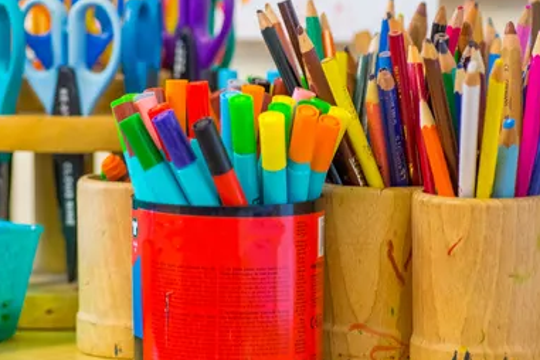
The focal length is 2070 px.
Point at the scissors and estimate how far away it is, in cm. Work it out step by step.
Location: (71, 91)
Endpoints: (71, 281), (74, 3)
Span in pixels = √((74 - 71)² + (281 - 3)²) = 278 px
Real span ≈ 16.7 cm
Distance = focal length · real span / span in pixels = 2070 · 16.7 / 278 = 124.3 cm
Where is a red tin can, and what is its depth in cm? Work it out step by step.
Location: (228, 294)
Endpoints: (133, 301), (322, 287)
Span in pixels = √((322 - 133)² + (301 - 287)²) = 190 px
Real span ≈ 10.1 cm
Distance = focal length · real span / span in pixels = 2070 · 10.1 / 190 = 110.0 cm
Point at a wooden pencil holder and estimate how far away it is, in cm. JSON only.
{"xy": [485, 291], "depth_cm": 109.7}
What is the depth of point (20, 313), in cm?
124.9
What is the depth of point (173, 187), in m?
1.11
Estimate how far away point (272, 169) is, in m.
1.10
